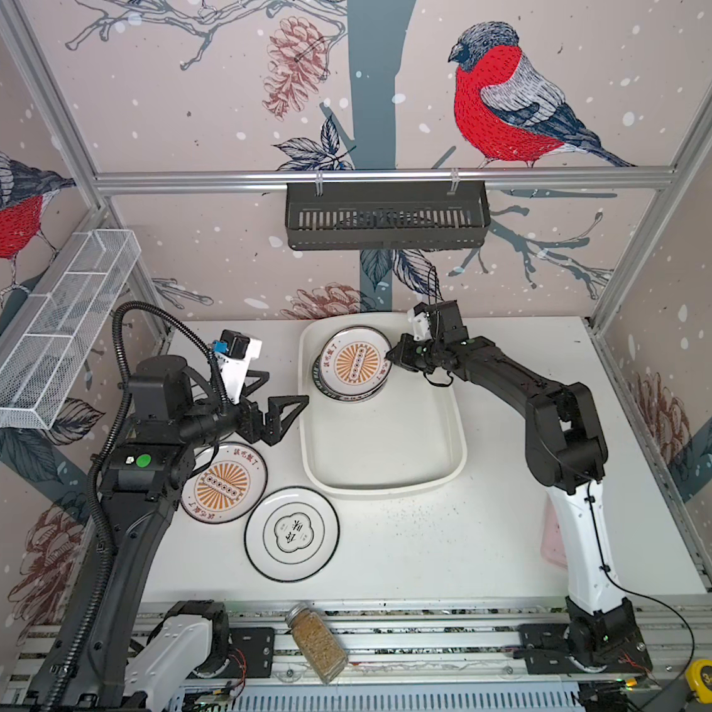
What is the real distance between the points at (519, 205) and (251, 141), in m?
0.595
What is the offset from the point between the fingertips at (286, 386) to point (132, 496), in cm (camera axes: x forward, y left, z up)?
-22.7, 12.6, -10.4
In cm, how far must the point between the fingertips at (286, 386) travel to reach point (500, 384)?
33.2
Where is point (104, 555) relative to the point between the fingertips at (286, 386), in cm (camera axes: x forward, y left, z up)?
-26.5, 13.3, -14.8
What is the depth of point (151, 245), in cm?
107.4
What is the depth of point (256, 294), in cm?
120.6
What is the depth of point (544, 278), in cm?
117.3
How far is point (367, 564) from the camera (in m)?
0.851
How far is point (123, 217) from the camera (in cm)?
102.8
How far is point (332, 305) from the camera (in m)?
1.238
